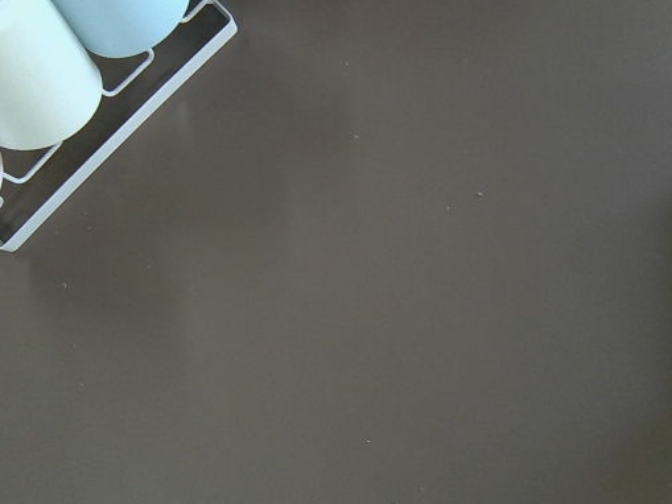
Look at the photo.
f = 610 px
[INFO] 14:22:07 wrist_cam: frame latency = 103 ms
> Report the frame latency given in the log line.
The frame latency is 103 ms.
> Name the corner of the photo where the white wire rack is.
Top left
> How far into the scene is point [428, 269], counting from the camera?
0.399 meters
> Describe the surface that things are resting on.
It is a plain, dark brownish-grey flat surface with a few small specks on it.
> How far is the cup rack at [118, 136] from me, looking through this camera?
0.420 meters
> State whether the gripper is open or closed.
Can't tell, no gripper in view
